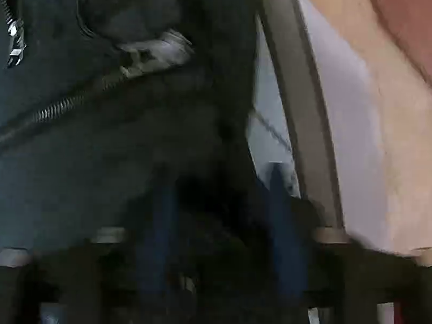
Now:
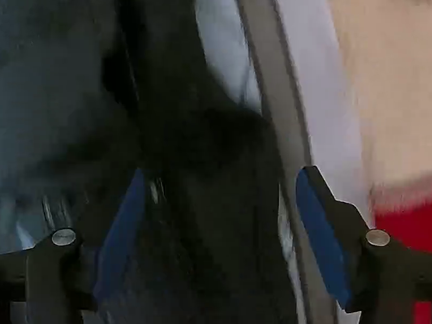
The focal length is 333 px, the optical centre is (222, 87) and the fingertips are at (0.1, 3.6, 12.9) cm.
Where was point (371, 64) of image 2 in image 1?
[409, 177]
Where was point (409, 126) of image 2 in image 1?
out of view
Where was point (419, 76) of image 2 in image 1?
out of view
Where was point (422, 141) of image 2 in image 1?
out of view
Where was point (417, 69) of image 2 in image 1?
out of view
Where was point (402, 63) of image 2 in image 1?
out of view
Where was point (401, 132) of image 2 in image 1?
[427, 233]
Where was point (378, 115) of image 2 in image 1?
[409, 222]
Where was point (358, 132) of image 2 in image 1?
[390, 238]
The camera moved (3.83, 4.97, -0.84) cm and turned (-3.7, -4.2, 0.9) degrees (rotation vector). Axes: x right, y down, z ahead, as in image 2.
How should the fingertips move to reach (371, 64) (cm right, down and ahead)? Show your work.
Match in image 1: (409, 177)
Lens distortion: too large to triangulate
Estimated depth ≈ 16.2 cm
Right of the camera ≈ 7.8 cm
Down from the camera ≈ -1.2 cm
Offset = (right, down, depth) − fingertips = (7.8, -1.2, 16.2) − (0.1, 3.6, 12.9) = (7.7, -4.8, 3.3) cm
Between the fingers? no
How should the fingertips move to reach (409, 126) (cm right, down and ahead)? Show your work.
Match in image 1: out of view, so can't triangulate
Estimated depth ≈ 15.7 cm
Right of the camera ≈ 10.0 cm
Down from the camera ≈ 2.1 cm
Offset = (right, down, depth) − fingertips = (10.0, 2.1, 15.7) − (0.1, 3.6, 12.9) = (9.9, -1.5, 2.8) cm
Between the fingers? no
